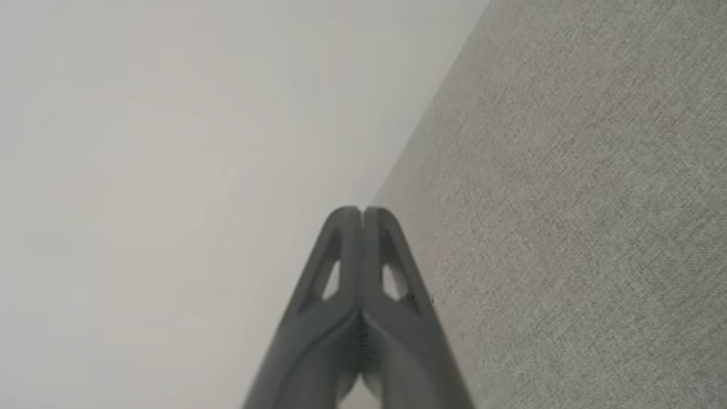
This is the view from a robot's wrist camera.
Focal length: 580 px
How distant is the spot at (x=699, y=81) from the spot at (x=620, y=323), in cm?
8.6
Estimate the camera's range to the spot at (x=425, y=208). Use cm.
37.2
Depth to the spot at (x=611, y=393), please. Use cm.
20.1
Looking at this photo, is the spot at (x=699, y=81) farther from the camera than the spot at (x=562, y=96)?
nope
